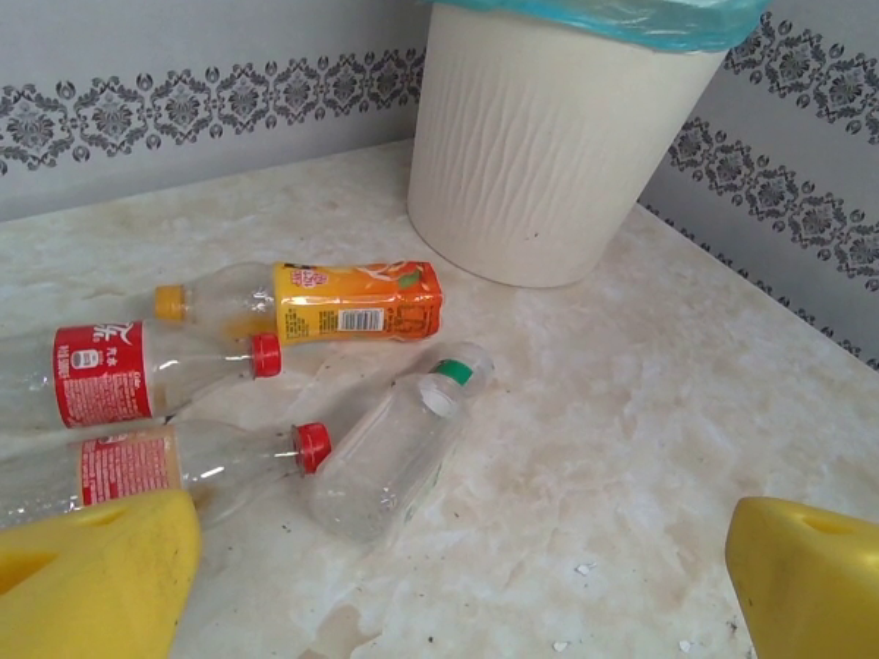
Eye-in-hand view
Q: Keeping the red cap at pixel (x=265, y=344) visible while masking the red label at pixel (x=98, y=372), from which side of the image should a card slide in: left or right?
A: Left.
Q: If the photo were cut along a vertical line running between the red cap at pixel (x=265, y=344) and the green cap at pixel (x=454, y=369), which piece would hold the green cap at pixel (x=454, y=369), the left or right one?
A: Right.
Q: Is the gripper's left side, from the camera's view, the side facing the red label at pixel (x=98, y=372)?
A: Yes.
